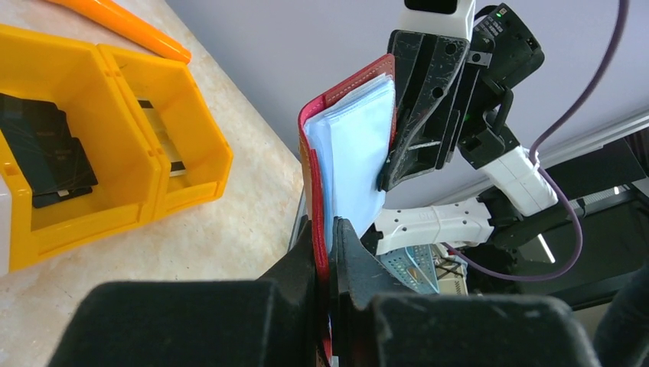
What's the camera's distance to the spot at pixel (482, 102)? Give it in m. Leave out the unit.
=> 0.345
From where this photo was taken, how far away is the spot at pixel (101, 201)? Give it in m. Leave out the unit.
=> 0.336
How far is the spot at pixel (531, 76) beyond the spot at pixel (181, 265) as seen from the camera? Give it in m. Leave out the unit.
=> 0.296
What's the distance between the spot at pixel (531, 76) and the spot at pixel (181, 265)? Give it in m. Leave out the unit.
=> 0.739
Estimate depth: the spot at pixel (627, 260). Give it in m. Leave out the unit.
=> 3.671
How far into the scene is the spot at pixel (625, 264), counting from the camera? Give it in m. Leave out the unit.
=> 3.655
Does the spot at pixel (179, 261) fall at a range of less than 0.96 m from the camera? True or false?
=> True.
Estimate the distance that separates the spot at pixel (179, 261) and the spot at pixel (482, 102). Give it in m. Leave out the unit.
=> 0.383
